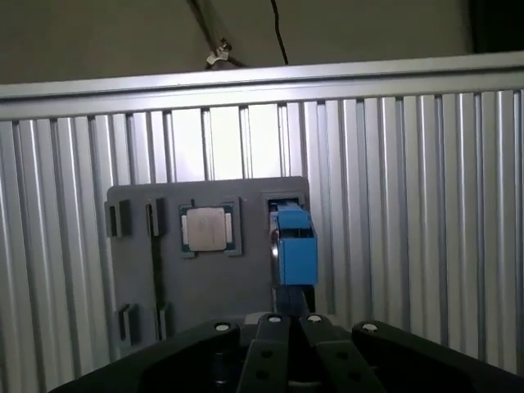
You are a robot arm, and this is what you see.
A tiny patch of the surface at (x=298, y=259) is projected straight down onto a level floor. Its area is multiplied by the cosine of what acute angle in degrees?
2
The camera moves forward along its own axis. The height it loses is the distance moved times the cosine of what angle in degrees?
3
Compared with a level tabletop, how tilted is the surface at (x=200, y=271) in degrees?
3
